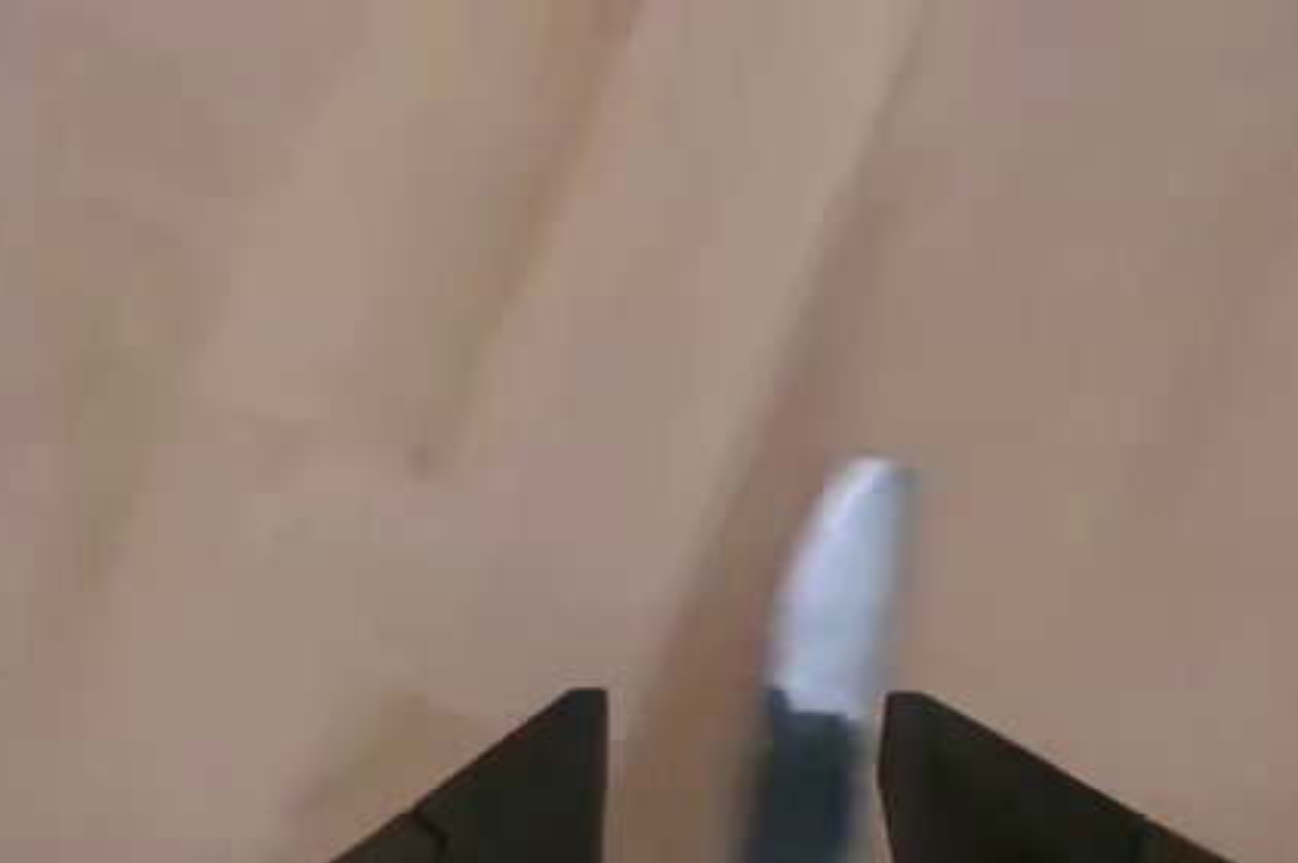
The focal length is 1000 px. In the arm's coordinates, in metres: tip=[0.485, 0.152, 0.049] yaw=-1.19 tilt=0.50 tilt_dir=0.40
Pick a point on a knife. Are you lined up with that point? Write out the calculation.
Knife: pixel (815, 695)
Spot straight below the gripper: (736, 719)
Gap right in the image ≈ 0.013 m
Gap up in the image ≈ 0.003 m
Image right, in the arm's axes = (cos(yaw), sin(yaw)) = (cos(-1.19), sin(-1.19)) = (0.372, -0.928)
Image up, in the arm's axes = (-sin(yaw), cos(yaw)) = (0.928, 0.372)
Move = gap right × image right + gap up × image up = 0.013 × (0.372, -0.928) + 0.003 × (0.928, 0.372) = (0.008, -0.011) m
New position = tip + move = (0.485, 0.152) + (0.008, -0.011) = (0.493, 0.141) m
Length of the move = √(0.008² + (-0.011)²) = 0.014 m
Lined up (within 0.02 m)? 0.014 < 0.02, so yes
